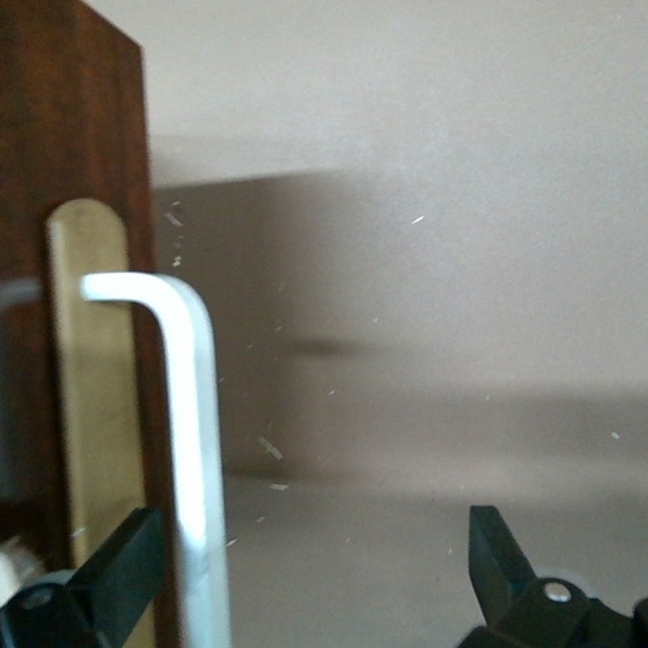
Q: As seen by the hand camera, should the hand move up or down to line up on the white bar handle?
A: up
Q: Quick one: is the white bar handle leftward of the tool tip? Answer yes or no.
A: yes
